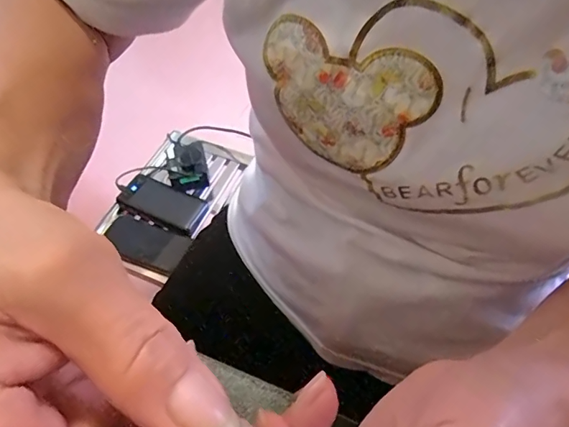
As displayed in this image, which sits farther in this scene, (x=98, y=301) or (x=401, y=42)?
(x=401, y=42)

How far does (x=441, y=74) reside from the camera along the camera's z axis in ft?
0.73

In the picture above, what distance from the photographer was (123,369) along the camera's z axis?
107 millimetres

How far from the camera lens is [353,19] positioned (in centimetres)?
22.4

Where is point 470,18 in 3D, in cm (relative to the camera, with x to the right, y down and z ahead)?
(8.9, -9.3, 21.2)

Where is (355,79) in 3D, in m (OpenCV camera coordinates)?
(0.038, -0.071, 0.234)

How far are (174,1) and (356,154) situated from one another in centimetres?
15.9

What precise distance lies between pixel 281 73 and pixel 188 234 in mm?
543

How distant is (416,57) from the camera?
224 millimetres

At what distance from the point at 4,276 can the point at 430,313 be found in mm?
277

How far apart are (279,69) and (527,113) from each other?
0.13m

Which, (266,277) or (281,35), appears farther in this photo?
(266,277)

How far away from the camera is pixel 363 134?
0.25 meters

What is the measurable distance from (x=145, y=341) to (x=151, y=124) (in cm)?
109.0

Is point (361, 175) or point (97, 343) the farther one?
point (361, 175)

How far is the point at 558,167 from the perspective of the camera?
8.52 inches

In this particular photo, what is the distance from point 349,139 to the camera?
0.828ft

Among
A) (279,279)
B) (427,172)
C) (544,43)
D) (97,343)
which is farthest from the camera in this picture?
(279,279)

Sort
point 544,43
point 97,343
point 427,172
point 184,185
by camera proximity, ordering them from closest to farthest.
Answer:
point 97,343 < point 544,43 < point 427,172 < point 184,185

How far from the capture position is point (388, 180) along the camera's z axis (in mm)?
256

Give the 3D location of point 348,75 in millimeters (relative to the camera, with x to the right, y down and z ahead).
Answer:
(34, -73, 234)

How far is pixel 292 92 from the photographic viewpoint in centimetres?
25.4

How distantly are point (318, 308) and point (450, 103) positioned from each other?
7.34 inches
